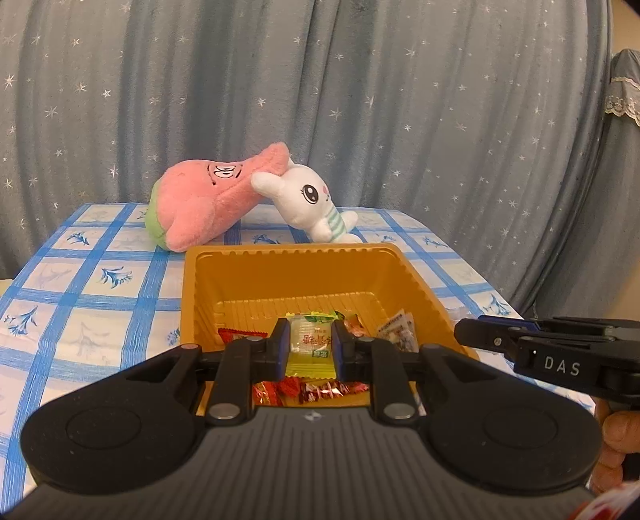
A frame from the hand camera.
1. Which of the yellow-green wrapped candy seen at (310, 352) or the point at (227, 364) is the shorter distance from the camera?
Going with the point at (227, 364).
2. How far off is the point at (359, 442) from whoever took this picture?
Roughly 50 mm from the viewpoint.
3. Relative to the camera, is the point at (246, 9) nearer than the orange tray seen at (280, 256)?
no
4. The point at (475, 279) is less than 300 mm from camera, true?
no
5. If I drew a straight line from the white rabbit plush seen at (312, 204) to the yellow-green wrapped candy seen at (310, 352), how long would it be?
Approximately 297 mm.
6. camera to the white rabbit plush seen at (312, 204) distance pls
It's 410 mm away.
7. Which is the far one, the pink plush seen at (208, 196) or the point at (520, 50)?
The point at (520, 50) is the more distant one.
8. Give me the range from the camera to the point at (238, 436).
51 mm from the camera.
